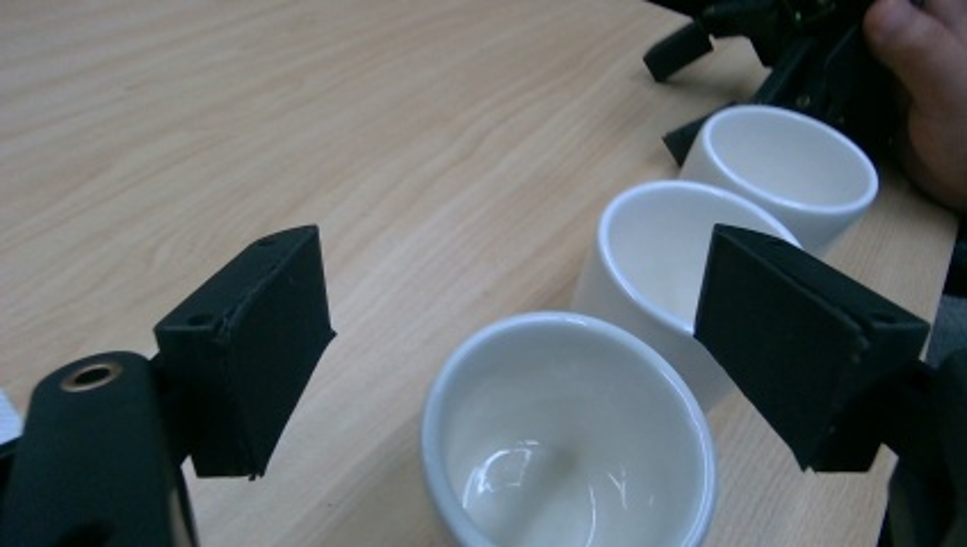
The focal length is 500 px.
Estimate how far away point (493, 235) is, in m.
0.237
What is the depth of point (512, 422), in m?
0.153
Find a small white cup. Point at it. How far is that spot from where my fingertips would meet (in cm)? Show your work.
Where the fingertips would meet: pixel (505, 252), depth ~ 10.8 cm
Small white cup: pixel (767, 153), depth ~ 19.8 cm
Ahead = object depth - fingertip depth = 19.8 - 10.8 = 9.0 cm
Right of the fingertips ~ 10.9 cm
Down from the fingertips ~ -4.4 cm
Straight-line distance = sqrt(ahead**2 + right**2 + down**2) = sqrt(9.0**2 + 10.9**2 + (-4.4)**2) = 14.8 cm
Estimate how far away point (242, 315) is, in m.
0.073
